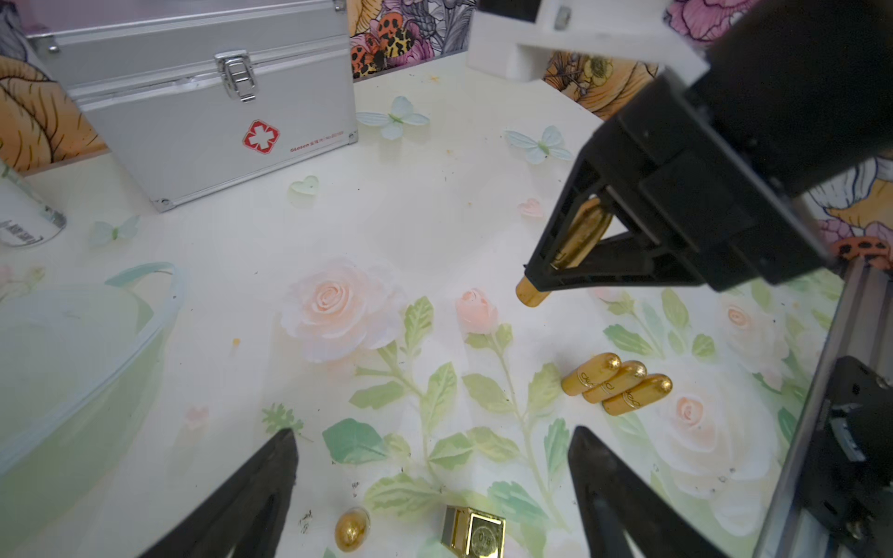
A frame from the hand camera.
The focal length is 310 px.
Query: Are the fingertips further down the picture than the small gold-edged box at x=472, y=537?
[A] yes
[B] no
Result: [B] no
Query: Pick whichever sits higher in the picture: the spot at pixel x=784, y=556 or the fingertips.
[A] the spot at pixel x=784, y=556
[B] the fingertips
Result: [B] the fingertips
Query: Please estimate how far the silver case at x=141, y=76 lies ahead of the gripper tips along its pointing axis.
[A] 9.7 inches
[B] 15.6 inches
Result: [A] 9.7 inches
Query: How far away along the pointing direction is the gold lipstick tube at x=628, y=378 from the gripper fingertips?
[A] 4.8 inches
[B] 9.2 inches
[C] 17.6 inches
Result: [A] 4.8 inches
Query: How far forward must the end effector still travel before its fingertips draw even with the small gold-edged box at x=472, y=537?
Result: 1.2 inches
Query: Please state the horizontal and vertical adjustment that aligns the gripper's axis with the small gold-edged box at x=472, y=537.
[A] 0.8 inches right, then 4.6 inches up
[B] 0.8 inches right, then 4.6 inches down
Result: [B] 0.8 inches right, then 4.6 inches down
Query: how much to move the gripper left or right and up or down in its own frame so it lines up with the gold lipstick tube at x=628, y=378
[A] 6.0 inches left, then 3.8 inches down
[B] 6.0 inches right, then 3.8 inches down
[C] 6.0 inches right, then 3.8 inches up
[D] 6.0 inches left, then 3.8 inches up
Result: [B] 6.0 inches right, then 3.8 inches down
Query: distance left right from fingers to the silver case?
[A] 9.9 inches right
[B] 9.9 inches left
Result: [B] 9.9 inches left
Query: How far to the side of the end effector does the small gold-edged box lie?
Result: 0.8 inches right
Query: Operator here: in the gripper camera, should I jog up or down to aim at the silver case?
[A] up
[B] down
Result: [A] up
